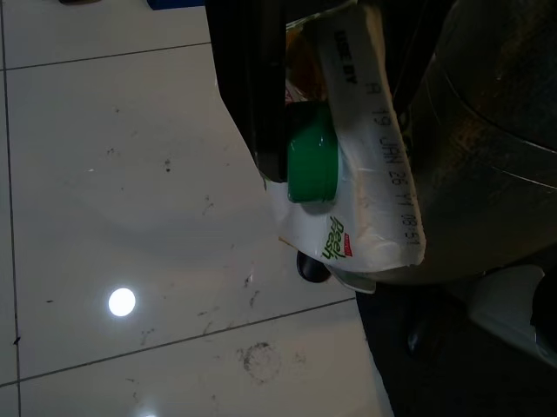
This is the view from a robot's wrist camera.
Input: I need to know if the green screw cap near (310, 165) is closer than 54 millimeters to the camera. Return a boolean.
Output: False
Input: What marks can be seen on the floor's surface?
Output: The floor has dark scuffs and small specks of dirt, along with thin dark lines between the tiles.
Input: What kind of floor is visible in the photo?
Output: Pale, shiny tiled floor
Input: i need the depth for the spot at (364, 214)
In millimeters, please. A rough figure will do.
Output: About 87 millimeters.
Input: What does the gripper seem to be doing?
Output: Picking up or holding a used carton
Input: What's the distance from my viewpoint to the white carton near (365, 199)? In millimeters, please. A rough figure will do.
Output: About 85 millimeters.
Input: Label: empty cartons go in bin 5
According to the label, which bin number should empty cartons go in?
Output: Empty cartons should go in bin 5.
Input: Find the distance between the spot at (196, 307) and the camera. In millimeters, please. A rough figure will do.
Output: About 585 millimeters.
